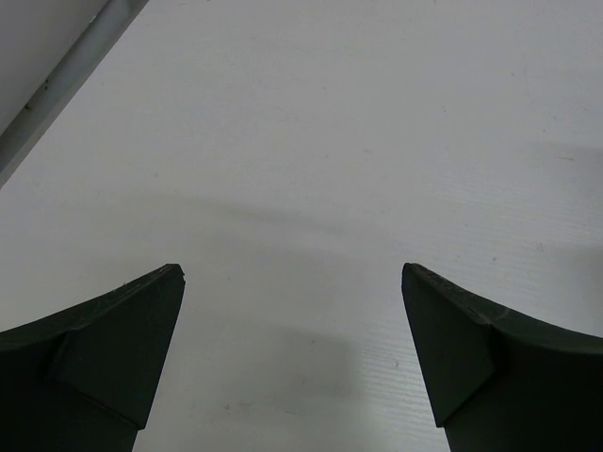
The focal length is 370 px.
**Judging by depth only, is the spot at pixel (38,100) nearer to the viewer than the spot at pixel (558,304)? True or false?**
False.

**In this image, is the spot at pixel (151,76) over 60 cm away from the camera? True or false?**
False.

**What's the length of the vector from the spot at pixel (558,304) to the spot at pixel (151,76) in cm?**
The distance is about 35.0 cm.

**Straight-line distance, the spot at pixel (320,194) to the spot at pixel (38,100) in cm?**
Approximately 35.7 cm.

**Quick one: depth of the spot at pixel (44,95) in cm?**
Depth: 40.6 cm.

**How far does the spot at pixel (30,166) lie from the point of view of this shot in cm?**
The spot at pixel (30,166) sits about 26.6 cm away.

**Report the depth value at the spot at pixel (320,194). Report lengths in cm.**
It's roughly 25.5 cm from the lens.

